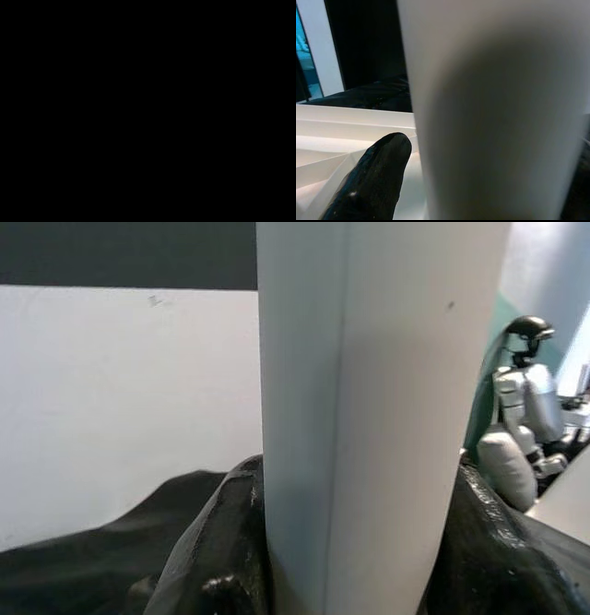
Q: How much distance separates the camera from the surface at 462,55?
A) 4 cm
B) 7 cm
A: B) 7 cm
Q: Looking at this photo, would you say the surface at 551,33 is nearer to the camera than the surface at 373,167?
A) Yes
B) No
A: B) No
Q: Using depth, how far is the surface at 380,160 from the surface at 512,69?
A) 4 cm
B) 6 cm
A: B) 6 cm
Q: How far is the surface at 383,137 from the surface at 462,55?
A) 9 cm
B) 5 cm
A: B) 5 cm
Q: Distance of the surface at 380,160 from camera < 4.7 cm?
A) No
B) Yes
A: A) No
Q: Compute the depth of the surface at 383,137 in camera coordinates.
A) 1 cm
B) 2 cm
C) 4 cm
D) 9 cm
A: D) 9 cm
